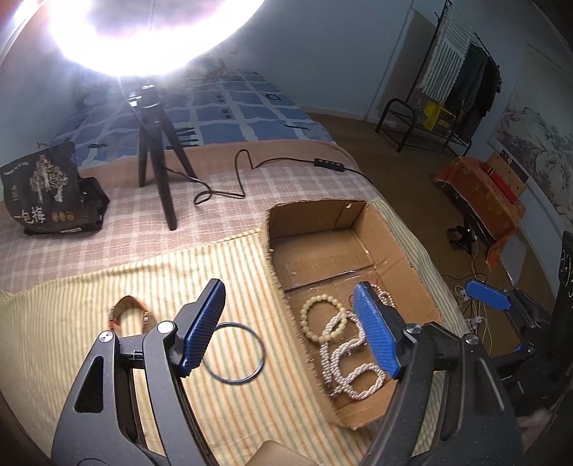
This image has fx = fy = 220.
What's the depth of the surface at (178,287) in this frame? Answer in cm. Digits only. Answer: 23.8
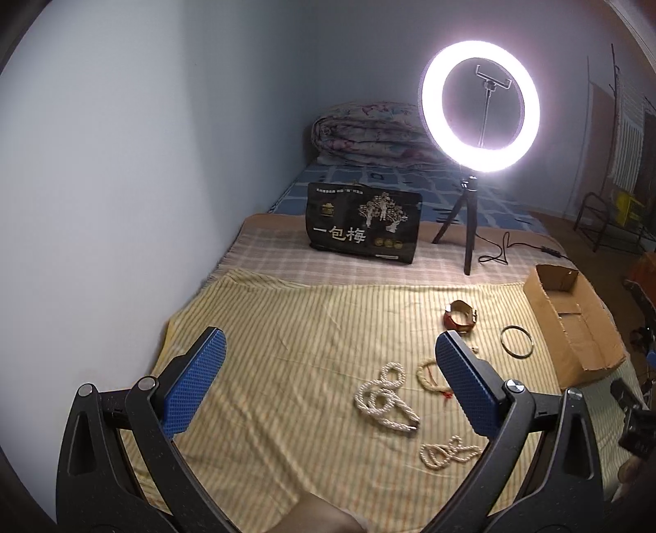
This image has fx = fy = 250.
What's the depth of the surface at (204,459) in this frame? Answer in cm. Digits only. Answer: 20.6
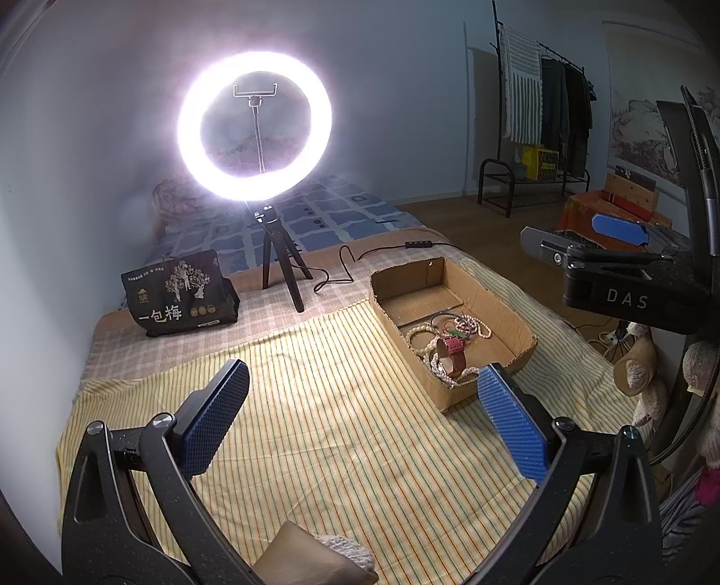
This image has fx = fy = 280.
What's the depth of the surface at (494,95) in this frame? Answer in cm. Digits only. Answer: 177.9
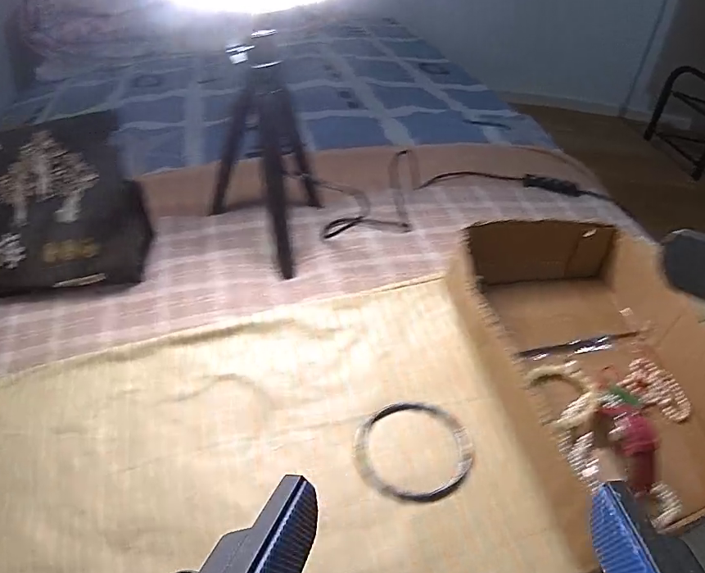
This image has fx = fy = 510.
What's the depth of the surface at (128,400) in this frame? Answer in cm. Digits only. Answer: 32.2
